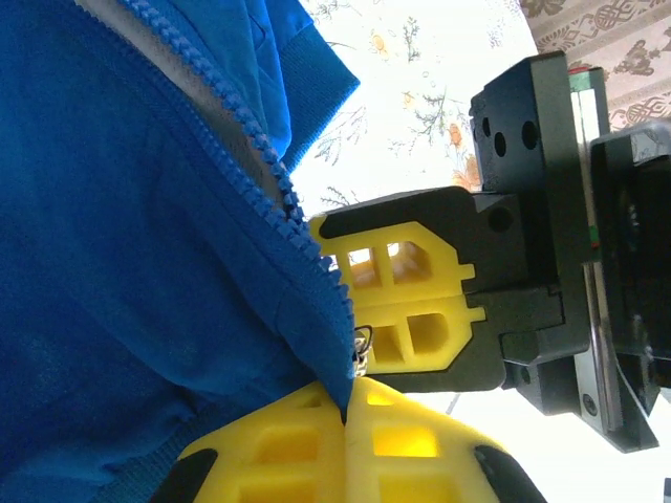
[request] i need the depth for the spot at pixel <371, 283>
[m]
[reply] Maybe 0.106 metres.
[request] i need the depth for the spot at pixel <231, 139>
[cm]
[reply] I'd estimate 9.2 centimetres.
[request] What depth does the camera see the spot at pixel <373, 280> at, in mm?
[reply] I'd estimate 107 millimetres.
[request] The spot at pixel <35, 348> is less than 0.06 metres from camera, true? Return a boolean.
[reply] false
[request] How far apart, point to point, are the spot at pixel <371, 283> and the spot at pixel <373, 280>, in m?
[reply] My estimate is 0.001 metres.
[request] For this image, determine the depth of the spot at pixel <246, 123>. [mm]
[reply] I'd say 90 millimetres.
